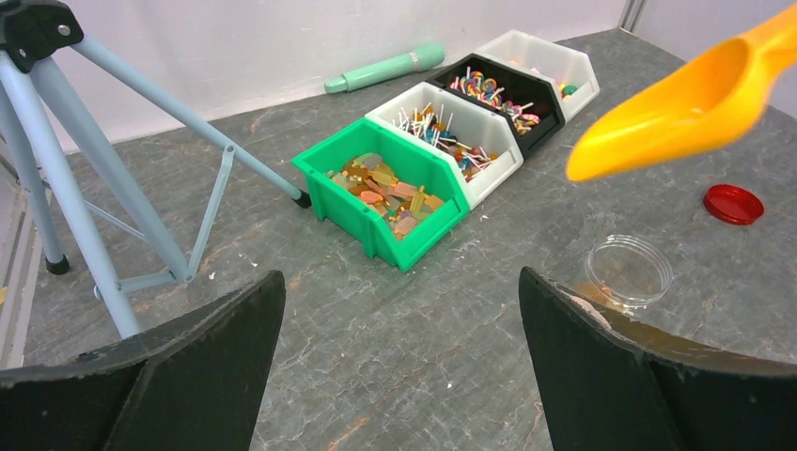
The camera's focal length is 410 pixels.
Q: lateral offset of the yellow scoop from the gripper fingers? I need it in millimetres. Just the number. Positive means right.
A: 173
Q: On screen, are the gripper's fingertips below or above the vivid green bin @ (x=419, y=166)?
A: below
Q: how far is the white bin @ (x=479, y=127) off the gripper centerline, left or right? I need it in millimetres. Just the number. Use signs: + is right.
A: 106
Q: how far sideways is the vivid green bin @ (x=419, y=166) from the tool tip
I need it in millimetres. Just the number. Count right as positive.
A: 22
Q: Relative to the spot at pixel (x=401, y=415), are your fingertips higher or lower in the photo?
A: higher
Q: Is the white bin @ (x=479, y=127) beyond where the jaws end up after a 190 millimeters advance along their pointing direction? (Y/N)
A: Y
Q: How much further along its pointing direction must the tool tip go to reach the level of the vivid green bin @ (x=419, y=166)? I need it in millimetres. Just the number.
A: 289
